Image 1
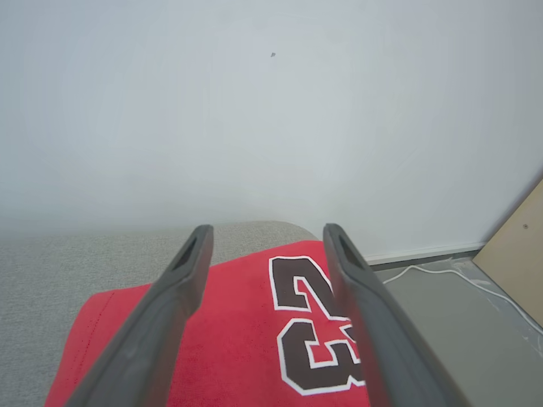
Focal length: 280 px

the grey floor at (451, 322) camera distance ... 703 mm
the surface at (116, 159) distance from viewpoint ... 402 mm
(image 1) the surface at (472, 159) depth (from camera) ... 640 mm
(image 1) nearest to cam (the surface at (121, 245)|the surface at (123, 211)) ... the surface at (121, 245)
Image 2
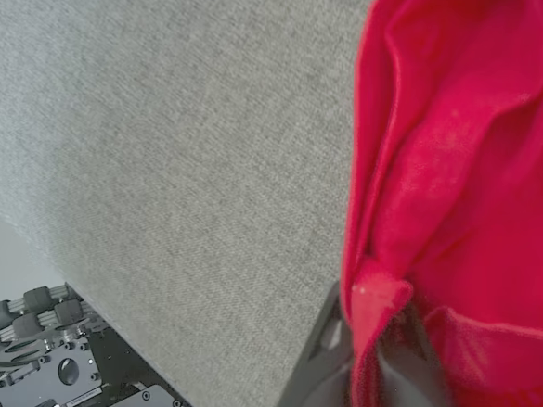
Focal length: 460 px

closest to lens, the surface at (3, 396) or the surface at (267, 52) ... the surface at (267, 52)
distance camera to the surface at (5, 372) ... 477 mm
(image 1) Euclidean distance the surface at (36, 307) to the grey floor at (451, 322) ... 846 mm
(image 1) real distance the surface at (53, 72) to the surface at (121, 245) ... 214 mm
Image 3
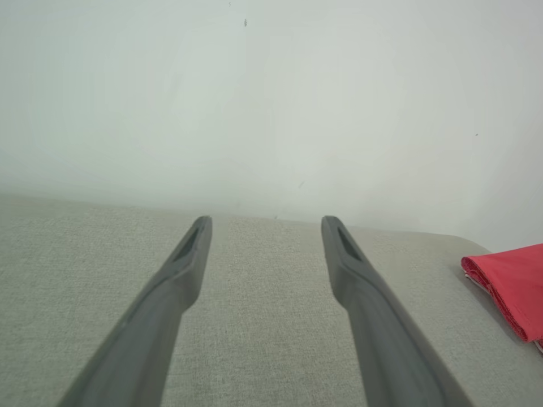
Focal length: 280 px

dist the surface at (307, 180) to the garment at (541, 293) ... 382 mm
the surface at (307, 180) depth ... 564 mm
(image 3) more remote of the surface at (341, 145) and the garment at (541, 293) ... the surface at (341, 145)
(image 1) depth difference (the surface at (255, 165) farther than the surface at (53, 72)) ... 163 mm
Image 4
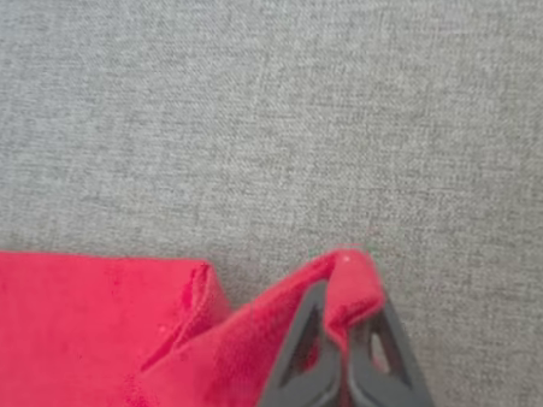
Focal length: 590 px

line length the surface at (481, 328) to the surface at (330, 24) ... 84 mm
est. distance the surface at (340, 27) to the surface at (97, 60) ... 71 mm
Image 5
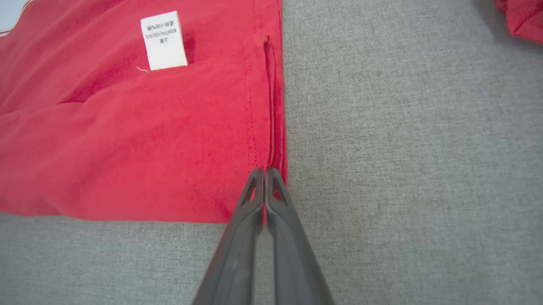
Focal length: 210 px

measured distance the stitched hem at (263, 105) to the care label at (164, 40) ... 80 mm
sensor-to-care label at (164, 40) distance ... 132 mm
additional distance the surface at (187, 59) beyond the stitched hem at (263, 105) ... 22 mm
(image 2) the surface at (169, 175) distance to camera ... 162 mm
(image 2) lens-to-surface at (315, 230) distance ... 134 mm
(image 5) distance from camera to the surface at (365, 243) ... 97 mm
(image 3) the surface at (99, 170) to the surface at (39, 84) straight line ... 143 mm
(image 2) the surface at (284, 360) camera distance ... 142 mm
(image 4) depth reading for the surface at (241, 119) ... 155 mm
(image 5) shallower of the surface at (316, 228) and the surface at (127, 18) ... the surface at (316, 228)
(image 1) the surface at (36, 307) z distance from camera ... 230 mm
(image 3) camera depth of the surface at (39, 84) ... 354 mm
